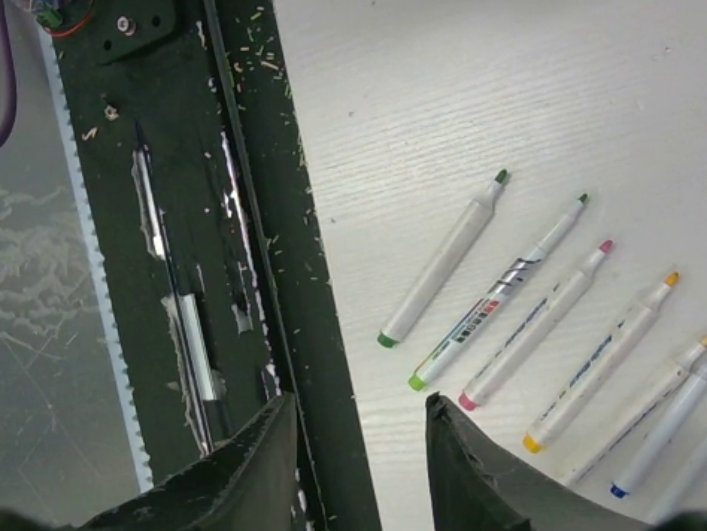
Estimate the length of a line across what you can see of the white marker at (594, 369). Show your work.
Physical span ~ 11.0 cm
Edge pixels: (528, 448), (676, 273)
Span in the image = sqrt((676 - 528)**2 + (448 - 273)**2) = 229 px
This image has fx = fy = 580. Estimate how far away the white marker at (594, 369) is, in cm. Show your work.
Depth = focal length * physical span / span in the image = 580 * 11.0 / 229 = 27.9 cm
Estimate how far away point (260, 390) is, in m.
0.363
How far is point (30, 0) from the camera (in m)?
0.374
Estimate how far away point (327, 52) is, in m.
0.327
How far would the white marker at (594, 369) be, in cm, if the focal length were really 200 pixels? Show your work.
Depth = focal length * physical span / span in the image = 200 * 11.0 / 229 = 9.6 cm
